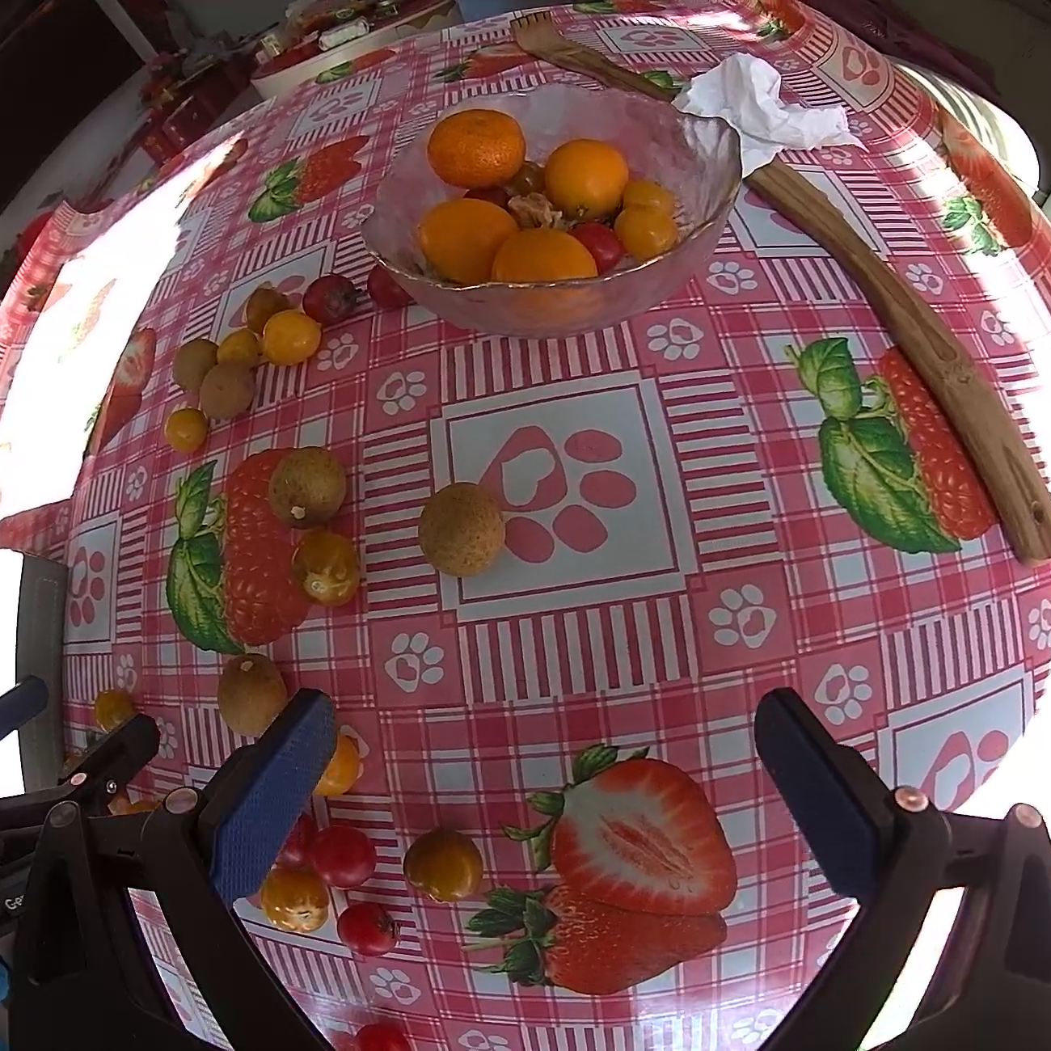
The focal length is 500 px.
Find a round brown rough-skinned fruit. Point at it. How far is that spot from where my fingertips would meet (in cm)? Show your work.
Where the fingertips would meet: pixel (547, 689), depth ~ 12.9 cm
Round brown rough-skinned fruit: pixel (459, 527), depth ~ 12.7 cm
Forward = object depth - fingertip depth = 12.7 - 12.9 = -0.2 cm
Right of the fingertips ~ -2.3 cm
Down from the fingertips ~ -4.3 cm
Distance = sqrt(forward**2 + right**2 + down**2) = sqrt((-0.2)**2 + (-2.3)**2 + (-4.3)**2) = 4.9 cm
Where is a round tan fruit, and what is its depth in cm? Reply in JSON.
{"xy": [253, 691], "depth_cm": 13.1}
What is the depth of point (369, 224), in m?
0.13
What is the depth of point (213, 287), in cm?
21.0
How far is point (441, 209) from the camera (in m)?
0.14
